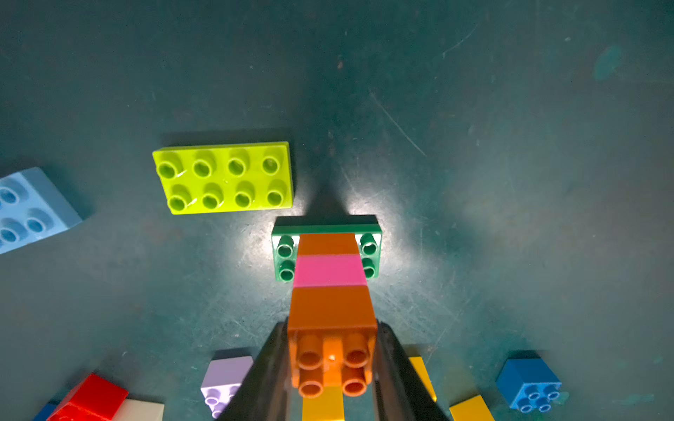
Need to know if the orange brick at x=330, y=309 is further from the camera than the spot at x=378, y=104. No
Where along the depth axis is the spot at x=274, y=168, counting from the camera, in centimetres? Depth: 11.5 centimetres.
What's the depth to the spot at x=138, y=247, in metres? The depth is 0.133 metres.
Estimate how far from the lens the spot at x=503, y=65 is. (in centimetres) 10.4 centimetres from the camera.
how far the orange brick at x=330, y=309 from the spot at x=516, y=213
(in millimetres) I'd say 120 millimetres.
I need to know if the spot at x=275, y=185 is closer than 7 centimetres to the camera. No
